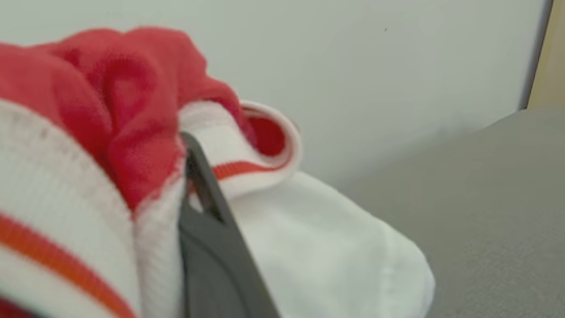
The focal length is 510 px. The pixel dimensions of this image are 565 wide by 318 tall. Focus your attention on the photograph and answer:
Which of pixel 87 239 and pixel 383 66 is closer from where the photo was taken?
pixel 87 239

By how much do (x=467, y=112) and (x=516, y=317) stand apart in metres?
0.91

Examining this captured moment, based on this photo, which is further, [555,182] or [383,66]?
[383,66]

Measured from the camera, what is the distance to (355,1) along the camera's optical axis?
885 mm

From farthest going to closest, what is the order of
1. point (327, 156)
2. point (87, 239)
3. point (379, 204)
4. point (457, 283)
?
point (327, 156), point (379, 204), point (457, 283), point (87, 239)

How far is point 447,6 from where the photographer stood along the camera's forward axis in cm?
114.6

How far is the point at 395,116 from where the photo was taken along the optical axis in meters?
1.12

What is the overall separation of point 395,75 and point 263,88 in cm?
38.3

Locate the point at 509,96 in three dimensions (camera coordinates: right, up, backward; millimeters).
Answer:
(624, 184, -1628)

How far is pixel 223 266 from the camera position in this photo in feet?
0.24

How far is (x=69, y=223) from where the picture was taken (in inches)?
2.47

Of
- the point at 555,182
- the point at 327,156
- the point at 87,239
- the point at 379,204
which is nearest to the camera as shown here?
the point at 87,239

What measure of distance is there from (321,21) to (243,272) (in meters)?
0.80

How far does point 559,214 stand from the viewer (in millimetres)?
755

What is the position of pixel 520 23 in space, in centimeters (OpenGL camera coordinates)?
(61.4, 36.6, -150.8)

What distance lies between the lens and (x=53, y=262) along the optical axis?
0.06m

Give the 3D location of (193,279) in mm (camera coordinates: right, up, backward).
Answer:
(-13, -17, -73)

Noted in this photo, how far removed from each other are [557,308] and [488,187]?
0.25 m

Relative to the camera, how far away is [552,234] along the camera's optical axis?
705 millimetres

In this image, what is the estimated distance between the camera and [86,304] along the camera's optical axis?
0.06m

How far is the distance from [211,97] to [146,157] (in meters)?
0.04

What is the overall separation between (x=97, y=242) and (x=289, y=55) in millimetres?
754

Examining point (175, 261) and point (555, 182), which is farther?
point (555, 182)
